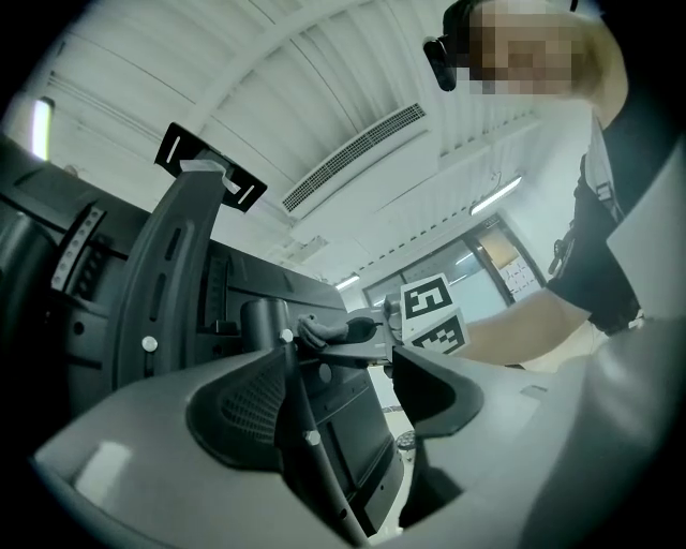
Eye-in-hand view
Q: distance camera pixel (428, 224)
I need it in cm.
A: Estimated at 285.1 cm.
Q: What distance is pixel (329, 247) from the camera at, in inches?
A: Estimated at 89.5 in.
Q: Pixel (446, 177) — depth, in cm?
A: 189.3 cm.
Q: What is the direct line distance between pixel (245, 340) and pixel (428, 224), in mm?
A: About 3376 mm, straight-line.
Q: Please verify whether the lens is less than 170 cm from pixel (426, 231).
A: no
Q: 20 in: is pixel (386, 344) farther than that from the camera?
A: no
